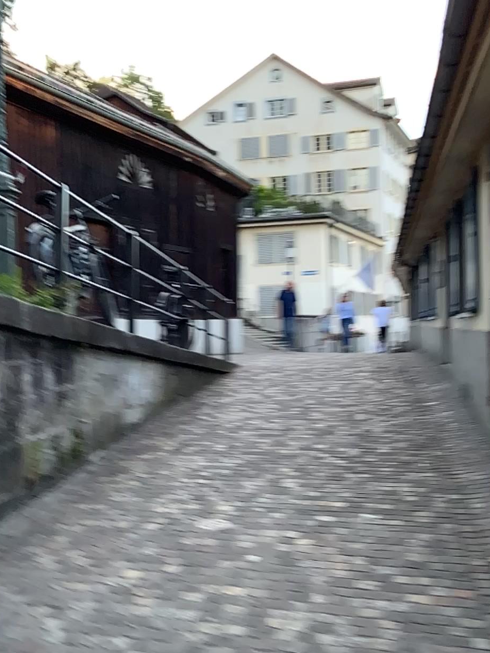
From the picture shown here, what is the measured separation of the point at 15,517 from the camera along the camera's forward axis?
4.81 m

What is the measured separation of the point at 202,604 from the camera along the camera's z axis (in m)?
3.58

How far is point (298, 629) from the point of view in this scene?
3346 mm

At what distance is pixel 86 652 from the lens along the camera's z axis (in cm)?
315

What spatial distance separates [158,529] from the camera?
15.1 ft

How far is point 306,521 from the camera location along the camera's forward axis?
4.76 metres
